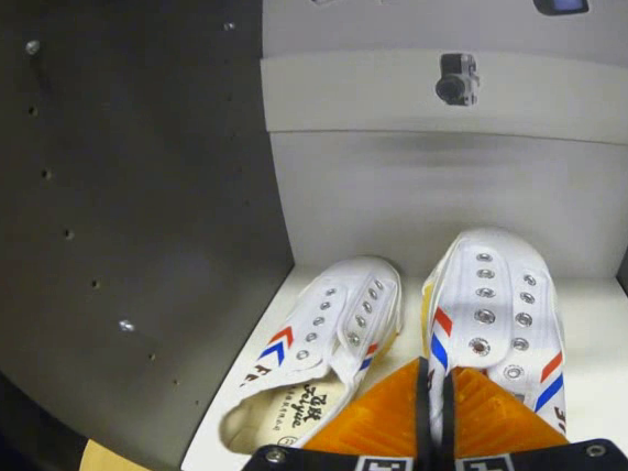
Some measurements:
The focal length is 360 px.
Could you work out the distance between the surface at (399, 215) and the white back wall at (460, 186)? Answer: 6.2 cm
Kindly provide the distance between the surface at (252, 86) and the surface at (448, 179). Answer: 18.6 cm
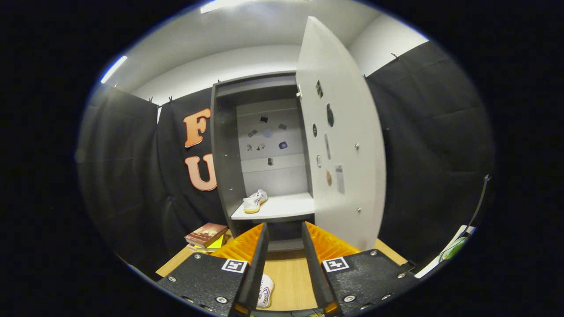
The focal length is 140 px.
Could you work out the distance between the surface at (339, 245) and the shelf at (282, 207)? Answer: 51.7 cm
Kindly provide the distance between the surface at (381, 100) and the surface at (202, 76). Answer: 160.4 cm
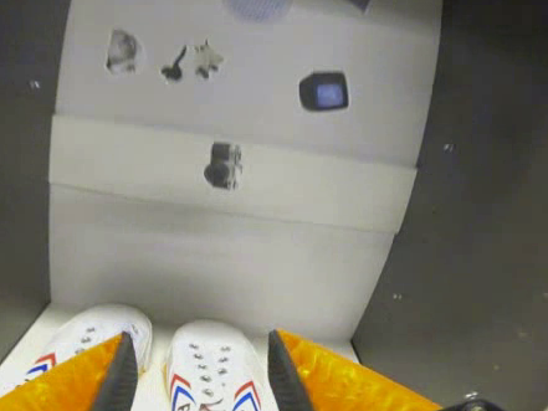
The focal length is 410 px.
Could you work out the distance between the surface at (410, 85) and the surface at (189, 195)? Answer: 23.6 cm
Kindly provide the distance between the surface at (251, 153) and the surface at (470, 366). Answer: 26.7 cm
